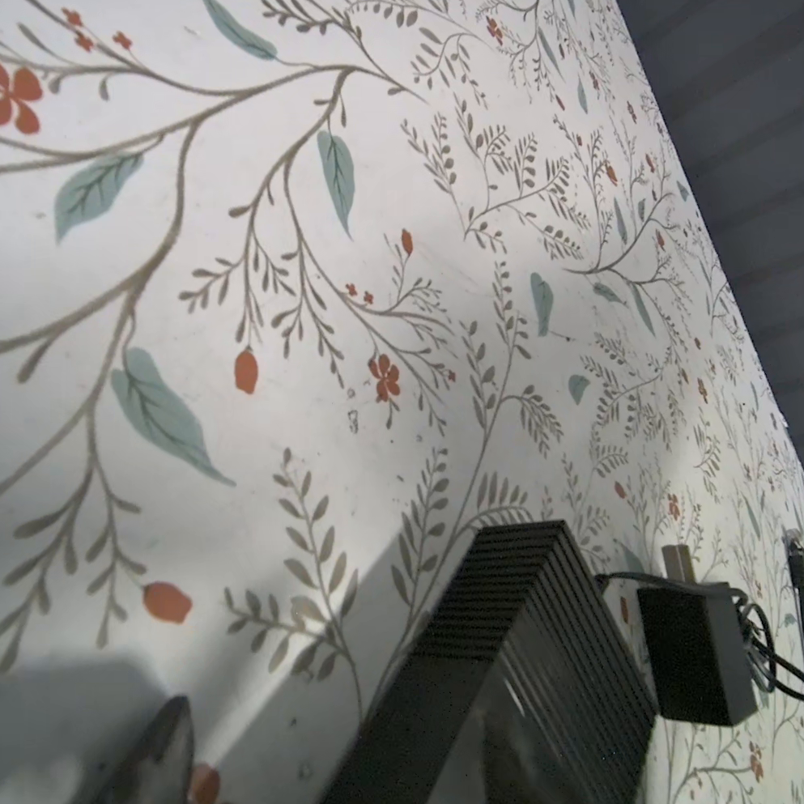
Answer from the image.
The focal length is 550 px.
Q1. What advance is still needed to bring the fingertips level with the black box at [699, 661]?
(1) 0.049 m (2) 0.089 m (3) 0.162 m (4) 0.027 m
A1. 2

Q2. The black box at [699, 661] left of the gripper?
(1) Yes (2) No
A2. 2

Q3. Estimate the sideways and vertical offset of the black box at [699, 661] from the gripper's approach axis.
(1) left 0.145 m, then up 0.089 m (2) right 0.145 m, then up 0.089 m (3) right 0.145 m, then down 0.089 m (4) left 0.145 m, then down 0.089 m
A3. 3

